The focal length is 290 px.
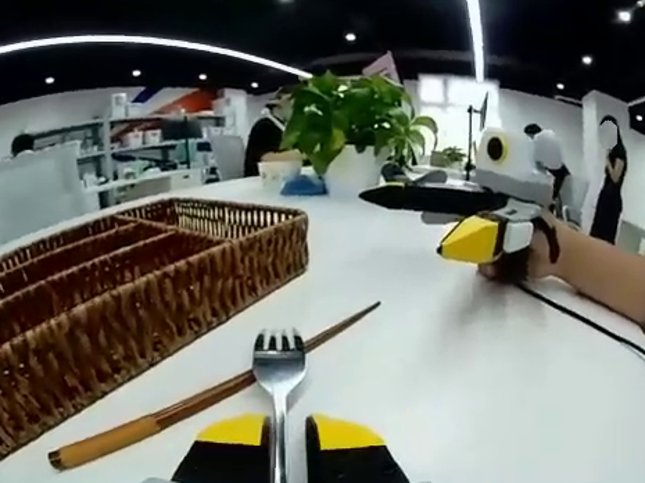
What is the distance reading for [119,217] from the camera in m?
0.303

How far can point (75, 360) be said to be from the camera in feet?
0.331

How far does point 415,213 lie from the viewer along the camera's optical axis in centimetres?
52.1

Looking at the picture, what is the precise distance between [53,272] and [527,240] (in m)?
0.427

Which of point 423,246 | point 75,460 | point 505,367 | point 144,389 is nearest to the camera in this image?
point 75,460

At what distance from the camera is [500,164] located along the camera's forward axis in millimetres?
238

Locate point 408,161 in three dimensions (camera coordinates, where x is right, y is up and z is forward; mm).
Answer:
(216, 200, 694)

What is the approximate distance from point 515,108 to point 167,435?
509.1cm

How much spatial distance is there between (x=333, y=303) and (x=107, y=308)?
0.157 m

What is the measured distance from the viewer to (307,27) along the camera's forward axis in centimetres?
317.5

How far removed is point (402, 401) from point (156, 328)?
0.143m

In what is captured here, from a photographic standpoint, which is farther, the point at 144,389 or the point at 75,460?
the point at 144,389

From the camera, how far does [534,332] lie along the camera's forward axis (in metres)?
0.175

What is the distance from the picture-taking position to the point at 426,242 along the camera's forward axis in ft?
1.196

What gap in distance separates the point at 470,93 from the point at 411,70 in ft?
3.349

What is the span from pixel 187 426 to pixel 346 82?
69.6cm

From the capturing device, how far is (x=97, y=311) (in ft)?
0.378

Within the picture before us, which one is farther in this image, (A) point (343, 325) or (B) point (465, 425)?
(A) point (343, 325)

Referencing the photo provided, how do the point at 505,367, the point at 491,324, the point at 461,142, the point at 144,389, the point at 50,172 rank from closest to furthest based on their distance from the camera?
the point at 144,389 < the point at 505,367 < the point at 491,324 < the point at 50,172 < the point at 461,142

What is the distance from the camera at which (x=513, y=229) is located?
0.603 ft

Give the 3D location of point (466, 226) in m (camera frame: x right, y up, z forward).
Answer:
(0.095, 0.011, 0.177)

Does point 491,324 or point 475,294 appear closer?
point 491,324

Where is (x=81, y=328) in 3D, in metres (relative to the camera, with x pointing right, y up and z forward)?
(-0.121, -0.041, 0.106)
